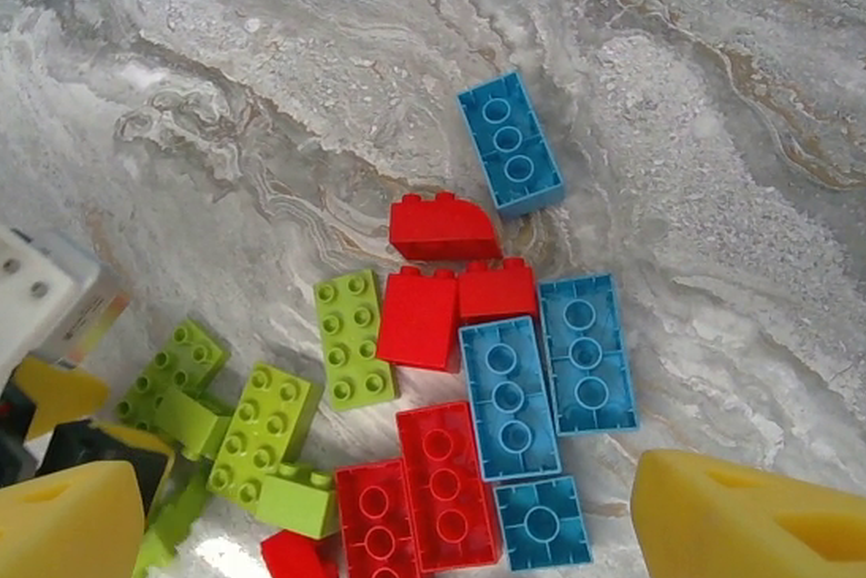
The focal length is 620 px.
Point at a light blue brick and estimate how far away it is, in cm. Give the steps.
Location: (589, 369)
Opposite edges: (578, 277), (597, 431)
Span in pixels = sqrt((597 - 578)^2 + (431 - 277)^2) = 155 px
Real span: about 6.3 cm
Distance = focal length * real span / span in pixels = 620 * 6.3 / 155 = 25.2 cm
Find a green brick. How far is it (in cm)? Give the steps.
Location: (361, 380)
Opposite edges: (340, 276), (365, 404)
Span in pixels = sqrt((365 - 340)^2 + (404 - 276)^2) = 130 px
Real span: about 6.3 cm
Distance = focal length * real span / span in pixels = 620 * 6.3 / 130 = 30.0 cm
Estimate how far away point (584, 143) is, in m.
0.298
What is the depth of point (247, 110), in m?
0.365
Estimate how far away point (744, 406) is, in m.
0.248
